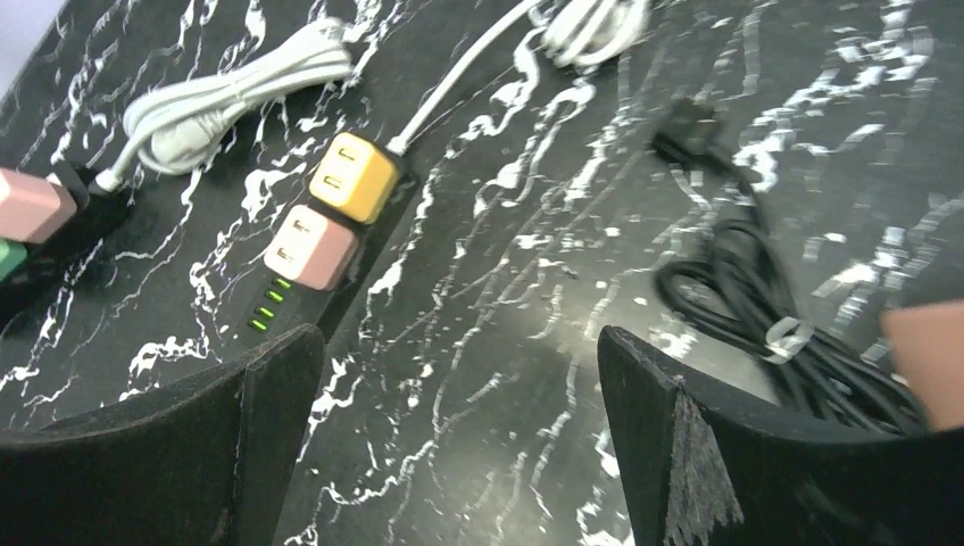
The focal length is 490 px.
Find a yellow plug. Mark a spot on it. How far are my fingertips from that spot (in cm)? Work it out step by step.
Where the fingertips would meet: at (456, 336), depth ≈ 14.9 cm
Yellow plug: at (356, 175), depth ≈ 27.6 cm
Ahead = object depth - fingertip depth = 27.6 - 14.9 = 12.7 cm
Right of the fingertips ≈ -6.3 cm
Down from the fingertips ≈ -7.5 cm
Total distance = sqrt(ahead^2 + right^2 + down^2) = sqrt(12.7^2 + (-6.3)^2 + (-7.5)^2) = 16.0 cm
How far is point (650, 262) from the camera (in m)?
0.320
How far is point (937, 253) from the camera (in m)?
0.296
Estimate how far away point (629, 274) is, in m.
0.321
